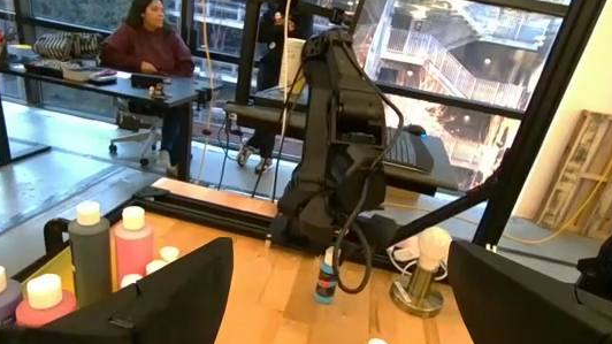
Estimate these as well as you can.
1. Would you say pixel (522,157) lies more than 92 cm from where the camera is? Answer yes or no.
No.
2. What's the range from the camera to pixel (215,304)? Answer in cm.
~9 cm.
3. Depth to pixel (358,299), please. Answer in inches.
~26 in.
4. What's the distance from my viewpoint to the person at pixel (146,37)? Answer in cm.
~275 cm.
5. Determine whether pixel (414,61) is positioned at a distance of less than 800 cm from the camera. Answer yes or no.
Yes.
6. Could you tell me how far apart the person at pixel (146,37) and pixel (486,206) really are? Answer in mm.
~2754 mm.
